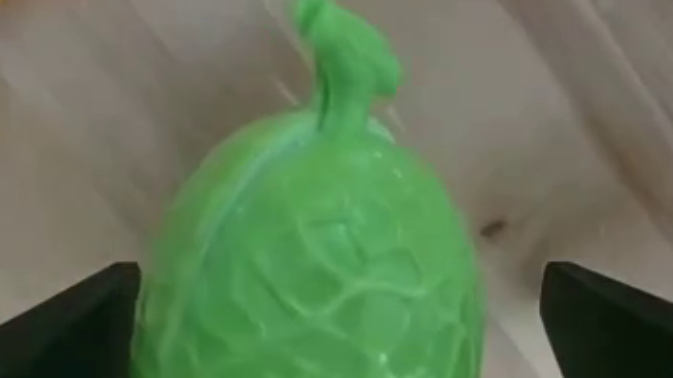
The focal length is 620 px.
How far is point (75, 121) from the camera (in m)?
0.11
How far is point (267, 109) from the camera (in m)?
0.11
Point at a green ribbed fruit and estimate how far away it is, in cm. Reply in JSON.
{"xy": [309, 327], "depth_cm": 7.9}
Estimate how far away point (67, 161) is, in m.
0.11
